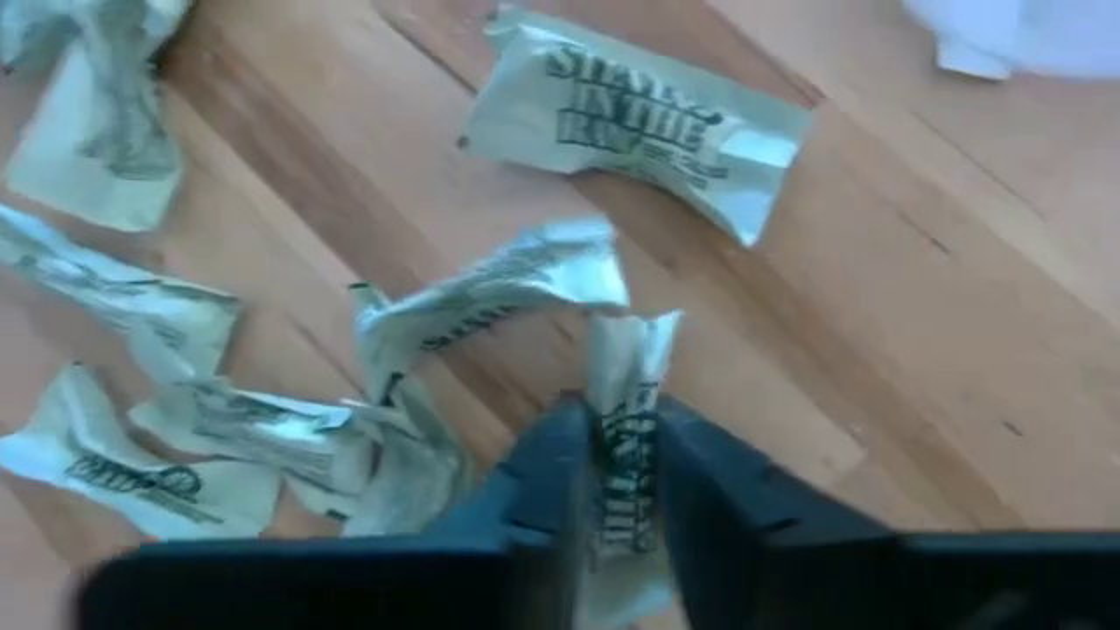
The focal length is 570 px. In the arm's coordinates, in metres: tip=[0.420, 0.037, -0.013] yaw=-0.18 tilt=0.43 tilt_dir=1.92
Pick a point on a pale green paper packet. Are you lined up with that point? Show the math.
Pale green paper packet: at (690, 132)
Going straight down, the gripper lands at: (625, 413)
Error right in the image ≈ 0.012 m
Error up in the image ≈ 0.049 m
Image right, in the arm's axes = (cos(yaw), sin(yaw)) = (cos(-0.18), sin(-0.18)) = (0.984, -0.179)
Image up, in the arm's axes = (-sin(yaw), cos(yaw)) = (0.179, 0.984)
Move = error right * image right + error up * image up = 0.012 * (0.984, -0.179) + 0.049 * (0.179, 0.984) = (0.021, 0.046) m
Goal = tip + move = (0.420, 0.037) + (0.021, 0.046) = (0.441, 0.083) m
Distance to move = sqrt(0.021^2 + 0.046^2) = 0.051 m
Lined up (within 0.02 m)? 0.051 >= 0.02, so no
